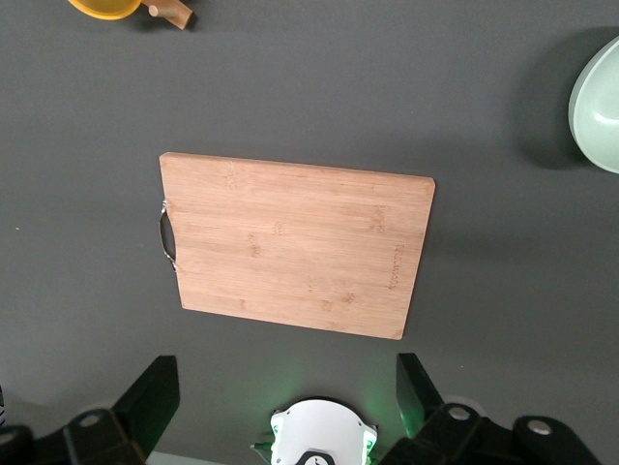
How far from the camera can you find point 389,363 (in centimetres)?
57.5

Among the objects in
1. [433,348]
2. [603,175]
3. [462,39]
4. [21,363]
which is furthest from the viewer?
[21,363]

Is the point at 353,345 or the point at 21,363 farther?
the point at 21,363

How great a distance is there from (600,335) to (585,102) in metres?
0.319

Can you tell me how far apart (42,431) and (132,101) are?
804 millimetres

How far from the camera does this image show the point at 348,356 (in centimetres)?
58.0

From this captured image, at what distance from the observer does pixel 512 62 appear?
0.367 meters

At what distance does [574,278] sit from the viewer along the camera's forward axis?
46.3cm

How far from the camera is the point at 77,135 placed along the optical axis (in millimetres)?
476

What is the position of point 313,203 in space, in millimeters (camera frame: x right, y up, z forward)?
(2, 39, 455)

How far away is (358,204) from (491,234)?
0.167 metres

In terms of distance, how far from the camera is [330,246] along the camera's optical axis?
0.479 metres

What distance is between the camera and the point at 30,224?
0.555 metres

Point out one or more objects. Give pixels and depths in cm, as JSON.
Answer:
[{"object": "wooden cutting board", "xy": [295, 247], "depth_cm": 48.8}]

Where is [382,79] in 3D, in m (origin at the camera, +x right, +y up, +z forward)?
(0.074, 0.164, 0.392)

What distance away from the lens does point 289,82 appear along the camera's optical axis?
40.8 centimetres

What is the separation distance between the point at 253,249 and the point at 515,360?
405mm

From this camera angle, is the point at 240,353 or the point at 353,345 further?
the point at 240,353
